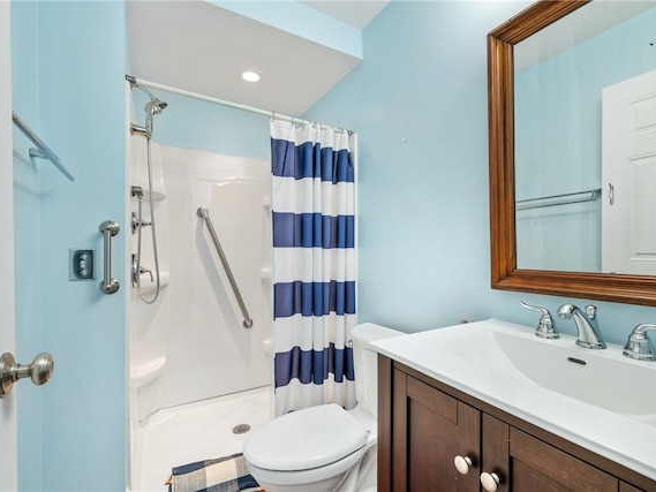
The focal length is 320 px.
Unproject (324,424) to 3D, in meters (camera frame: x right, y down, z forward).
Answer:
(-0.01, 0.73, 1.31)

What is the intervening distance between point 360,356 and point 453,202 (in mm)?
814

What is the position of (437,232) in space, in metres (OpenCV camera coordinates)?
(0.48, -0.06, 1.37)

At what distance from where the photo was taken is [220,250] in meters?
2.30

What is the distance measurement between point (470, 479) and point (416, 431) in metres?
0.16

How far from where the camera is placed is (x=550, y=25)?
3.28 feet

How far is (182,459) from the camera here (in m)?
1.67

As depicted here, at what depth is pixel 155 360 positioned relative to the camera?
208 cm

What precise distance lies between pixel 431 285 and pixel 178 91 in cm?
142

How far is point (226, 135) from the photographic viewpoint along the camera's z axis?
246 centimetres

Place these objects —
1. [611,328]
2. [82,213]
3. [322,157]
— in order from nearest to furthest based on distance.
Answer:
[611,328] < [82,213] < [322,157]

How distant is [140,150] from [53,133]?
0.81 metres

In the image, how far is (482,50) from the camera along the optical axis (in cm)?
120

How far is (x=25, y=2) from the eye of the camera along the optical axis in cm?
103

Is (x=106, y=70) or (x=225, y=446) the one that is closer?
(x=106, y=70)

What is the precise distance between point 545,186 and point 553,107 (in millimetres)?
247

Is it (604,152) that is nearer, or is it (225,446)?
(604,152)

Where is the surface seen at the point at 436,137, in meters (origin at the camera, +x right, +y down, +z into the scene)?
(0.47, -0.47, 1.39)

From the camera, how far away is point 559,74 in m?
0.99

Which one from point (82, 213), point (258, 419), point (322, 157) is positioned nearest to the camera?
point (82, 213)

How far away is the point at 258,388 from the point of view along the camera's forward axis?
2.47 meters

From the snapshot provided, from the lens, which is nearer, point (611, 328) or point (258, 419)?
point (611, 328)

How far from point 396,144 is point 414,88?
0.87 feet
